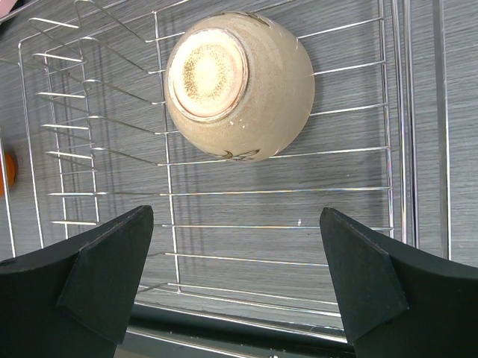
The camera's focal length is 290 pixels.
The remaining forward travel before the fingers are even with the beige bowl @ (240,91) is 7.4 centimeters.
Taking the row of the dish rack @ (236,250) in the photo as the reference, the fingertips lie above it.
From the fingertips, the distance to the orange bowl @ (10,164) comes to 43.9 centimeters.
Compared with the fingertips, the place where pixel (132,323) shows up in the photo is lower.
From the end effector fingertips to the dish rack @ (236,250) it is 15.4 centimeters.
